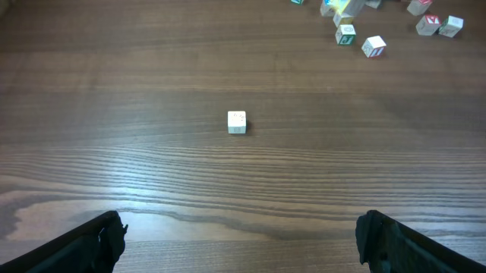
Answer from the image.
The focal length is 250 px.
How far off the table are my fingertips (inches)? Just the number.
11.5

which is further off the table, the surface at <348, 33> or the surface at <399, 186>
surface at <348, 33>

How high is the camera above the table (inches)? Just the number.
15.5

